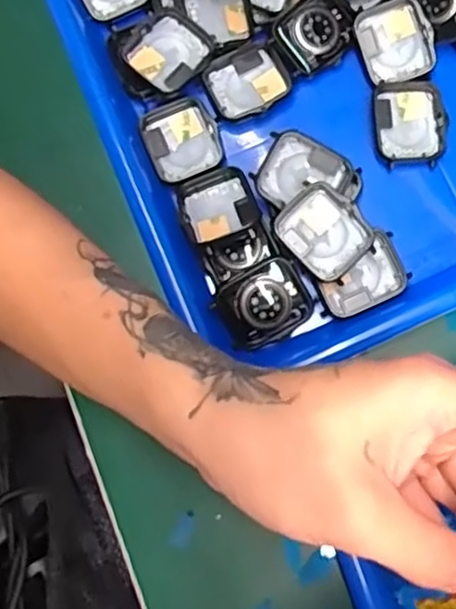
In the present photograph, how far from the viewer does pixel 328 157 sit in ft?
1.081

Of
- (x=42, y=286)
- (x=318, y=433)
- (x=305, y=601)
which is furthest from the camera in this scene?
(x=305, y=601)

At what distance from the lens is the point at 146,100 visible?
35.4 centimetres

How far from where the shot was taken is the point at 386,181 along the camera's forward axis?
1.109ft

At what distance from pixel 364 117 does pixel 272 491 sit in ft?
0.687

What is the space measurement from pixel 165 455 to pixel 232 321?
7.4 cm

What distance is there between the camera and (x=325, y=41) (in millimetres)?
340

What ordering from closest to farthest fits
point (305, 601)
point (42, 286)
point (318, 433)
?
point (318, 433) → point (42, 286) → point (305, 601)

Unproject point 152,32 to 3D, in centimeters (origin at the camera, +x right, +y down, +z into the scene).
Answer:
(-4.1, -14.6, 34.6)

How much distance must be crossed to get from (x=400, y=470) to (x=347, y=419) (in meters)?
0.026

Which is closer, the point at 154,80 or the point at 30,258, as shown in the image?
the point at 30,258

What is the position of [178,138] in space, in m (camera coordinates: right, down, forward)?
(-0.026, -0.090, 0.354)

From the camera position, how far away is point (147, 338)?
252 millimetres

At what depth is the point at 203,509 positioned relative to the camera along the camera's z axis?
1.106 ft

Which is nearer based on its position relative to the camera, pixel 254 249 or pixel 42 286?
pixel 42 286

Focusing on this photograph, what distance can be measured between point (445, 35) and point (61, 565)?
0.380m

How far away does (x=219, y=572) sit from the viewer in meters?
0.334

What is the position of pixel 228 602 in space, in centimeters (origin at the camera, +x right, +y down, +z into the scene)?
(0.2, 13.9, 33.1)

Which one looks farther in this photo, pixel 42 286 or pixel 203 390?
pixel 42 286

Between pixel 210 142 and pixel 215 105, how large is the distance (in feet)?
0.067

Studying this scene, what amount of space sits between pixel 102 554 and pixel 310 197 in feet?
0.897

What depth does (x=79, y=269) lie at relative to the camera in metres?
0.275

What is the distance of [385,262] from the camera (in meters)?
0.332
